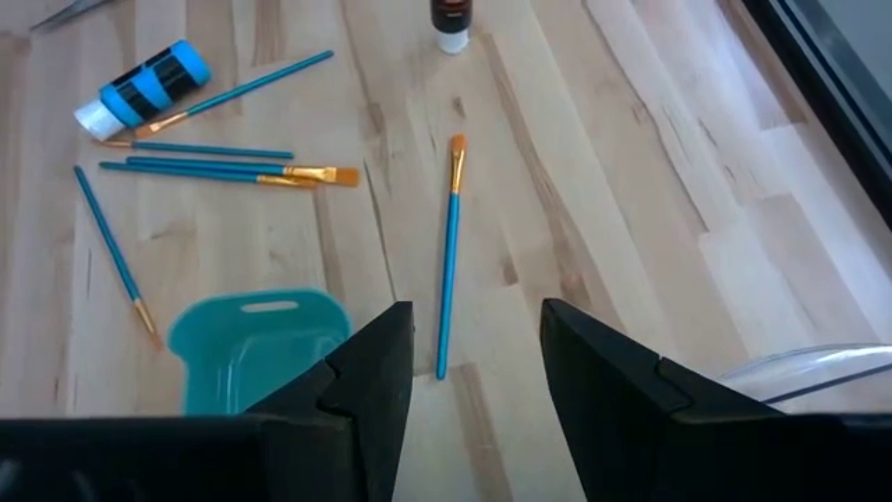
Input: If the blue paint tube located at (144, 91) were pushed to the left in the image, would it end up nearer the photo's centre?
Output: no
Input: Should a hand pushing the blue paint tube toward the gripper rest on its left side, camera's view?
Output: yes
